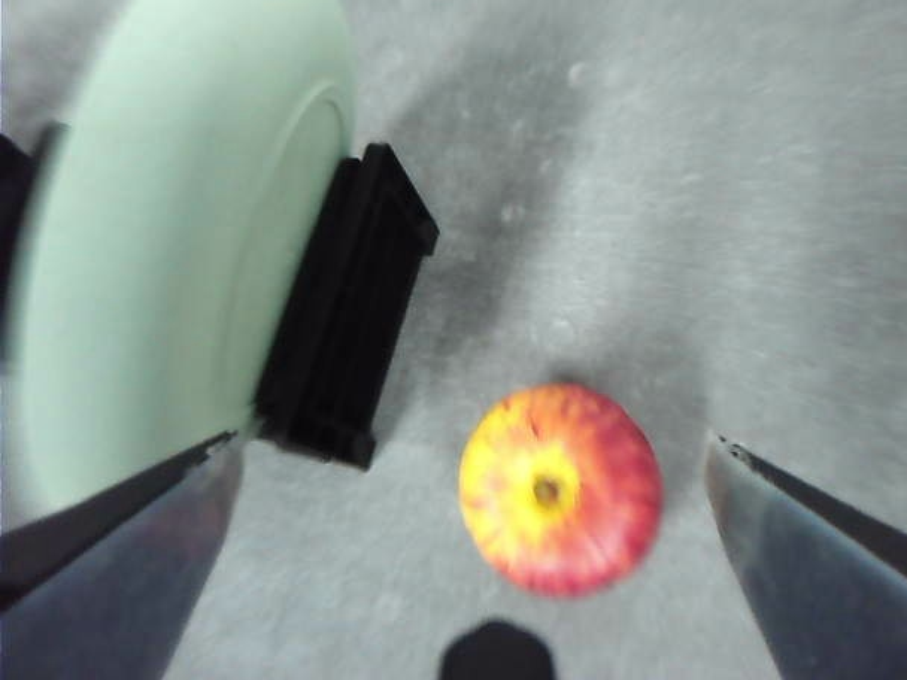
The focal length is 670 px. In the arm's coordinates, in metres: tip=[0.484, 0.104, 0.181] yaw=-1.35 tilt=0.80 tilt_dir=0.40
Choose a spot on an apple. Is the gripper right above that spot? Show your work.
Apple: pixel (558, 482)
Going straight down, the gripper lands at: (540, 514)
Offset right in the picture ~ 0.007 m
Offset up in the picture ~ 0.010 m
Picture right, in the arm's axes = (cos(yaw), sin(yaw)) = (cos(-1.35), sin(-1.35)) = (0.219, -0.976)
Picture up, in the arm's axes = (-sin(yaw), cos(yaw)) = (0.976, 0.219)
Move = offset right * picture right + offset up * picture up = 0.007 * (0.219, -0.976) + 0.010 * (0.976, 0.219) = (0.011, -0.005) m
New position = tip + move = (0.484, 0.104) + (0.011, -0.005) = (0.495, 0.099) m
Length of the move = sqrt(0.011**2 + (-0.005)**2) = 0.012 m
Lined up (within 0.02 m)? 0.012 < 0.02, so yes
